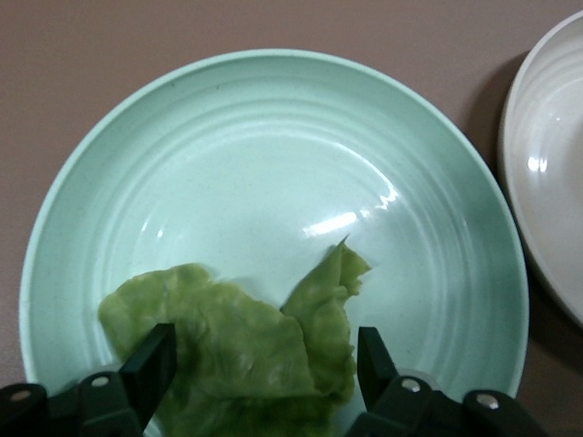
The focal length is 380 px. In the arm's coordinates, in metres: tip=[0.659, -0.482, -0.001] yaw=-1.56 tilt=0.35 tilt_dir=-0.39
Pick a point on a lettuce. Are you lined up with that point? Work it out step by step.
Lettuce: pixel (248, 349)
Spot straight below the gripper: (266, 350)
Offset right in the image ≈ -0.008 m
Offset up in the image ≈ 0.002 m
Image right, in the arm's axes = (cos(yaw), sin(yaw)) = (cos(-1.56), sin(-1.56)) = (0.011, -1.000)
Image up, in the arm's axes = (-sin(yaw), cos(yaw)) = (1.000, 0.011)
Move = offset right · image right + offset up · image up = -0.008 · (0.011, -1.000) + 0.002 · (1.000, 0.011) = (0.002, 0.008) m
New position = tip + move = (0.659, -0.482) + (0.002, 0.008) = (0.661, -0.474) m
Distance to move = √(0.002² + 0.008²) = 0.008 m
Lined up (within 0.02 m)? 0.008 < 0.02, so yes
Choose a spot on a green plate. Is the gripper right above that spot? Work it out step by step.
Green plate: pixel (269, 165)
Spot straight below the gripper: (266, 350)
Offset right in the image ≈ 0.001 m
Offset up in the image ≈ 0.084 m
Image right, in the arm's axes = (cos(yaw), sin(yaw)) = (cos(-1.56), sin(-1.56)) = (0.011, -1.000)
Image up, in the arm's axes = (-sin(yaw), cos(yaw)) = (1.000, 0.011)
Move = offset right · image right + offset up · image up = 0.001 · (0.011, -1.000) + 0.084 · (1.000, 0.011) = (0.084, 0.000) m
New position = tip + move = (0.659, -0.482) + (0.084, 0.000) = (0.743, -0.482) m
Distance to move = √(0.084² + 0.000²) = 0.084 m
Lined up (within 0.02 m)? 0.084 ≥ 0.02, so no
